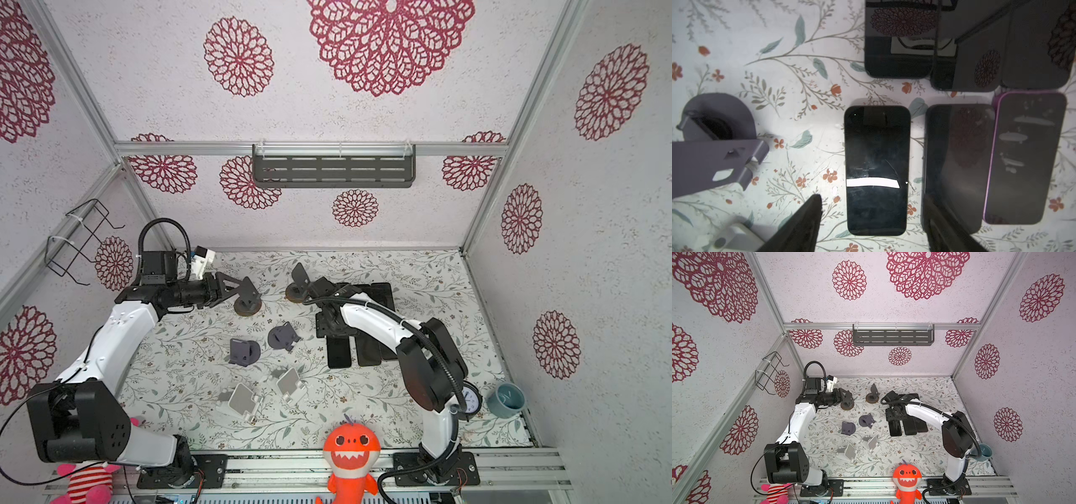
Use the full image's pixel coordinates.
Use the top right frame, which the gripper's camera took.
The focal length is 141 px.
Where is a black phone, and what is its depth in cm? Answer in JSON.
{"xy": [876, 170], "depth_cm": 16.3}
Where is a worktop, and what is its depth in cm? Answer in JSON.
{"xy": [803, 87], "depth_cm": 15.4}
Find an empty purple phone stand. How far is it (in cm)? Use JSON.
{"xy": [716, 157], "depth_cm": 12.5}
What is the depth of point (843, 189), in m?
0.171
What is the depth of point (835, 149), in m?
0.164
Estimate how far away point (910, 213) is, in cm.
17.6
